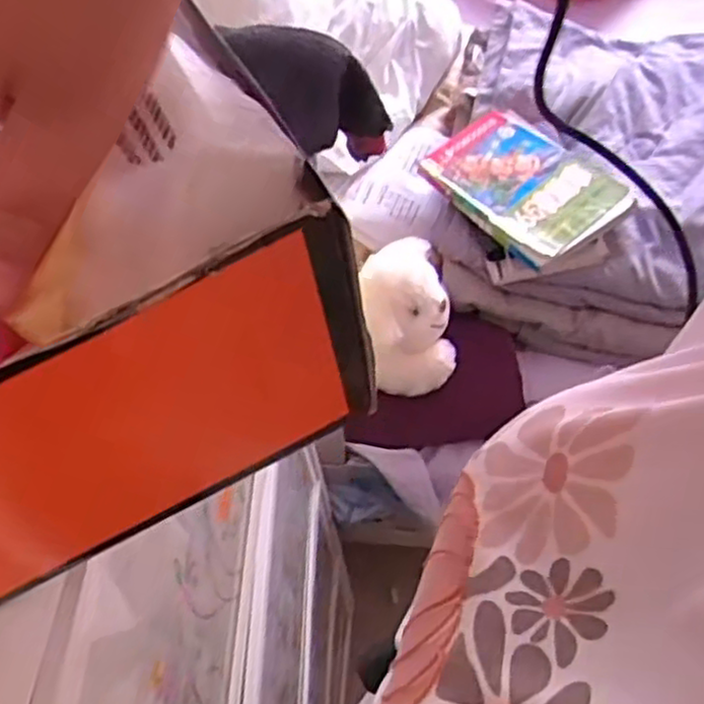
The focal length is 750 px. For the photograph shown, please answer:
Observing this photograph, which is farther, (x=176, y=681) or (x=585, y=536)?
(x=176, y=681)

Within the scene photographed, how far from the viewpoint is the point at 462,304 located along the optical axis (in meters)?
0.956

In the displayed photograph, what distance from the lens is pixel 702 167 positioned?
0.960 meters

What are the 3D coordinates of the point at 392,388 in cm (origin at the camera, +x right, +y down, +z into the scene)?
(4.7, 4.2, 88.0)

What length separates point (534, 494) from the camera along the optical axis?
283 millimetres

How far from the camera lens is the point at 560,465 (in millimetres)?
282

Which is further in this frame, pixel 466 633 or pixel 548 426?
pixel 548 426

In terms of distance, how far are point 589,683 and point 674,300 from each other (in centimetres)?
76.2

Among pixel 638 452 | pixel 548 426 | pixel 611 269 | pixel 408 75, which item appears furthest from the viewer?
pixel 408 75

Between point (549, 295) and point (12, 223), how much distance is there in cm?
83.4

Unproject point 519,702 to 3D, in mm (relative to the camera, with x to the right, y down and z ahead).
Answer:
(54, 112, 239)

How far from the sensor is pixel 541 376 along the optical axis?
968mm

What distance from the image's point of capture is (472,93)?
1072 millimetres

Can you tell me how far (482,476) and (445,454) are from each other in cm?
62.9

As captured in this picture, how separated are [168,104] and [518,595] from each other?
19.8cm

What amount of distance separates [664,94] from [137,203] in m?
1.027

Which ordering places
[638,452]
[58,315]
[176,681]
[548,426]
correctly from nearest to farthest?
[58,315]
[638,452]
[548,426]
[176,681]

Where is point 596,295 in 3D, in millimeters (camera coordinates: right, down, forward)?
(305, -70, 930)

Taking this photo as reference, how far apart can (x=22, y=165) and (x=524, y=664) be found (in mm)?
213

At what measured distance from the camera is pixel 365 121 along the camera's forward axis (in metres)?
0.509

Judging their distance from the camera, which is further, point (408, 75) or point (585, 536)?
point (408, 75)

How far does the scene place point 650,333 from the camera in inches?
36.57

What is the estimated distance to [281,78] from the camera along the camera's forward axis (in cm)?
46.5
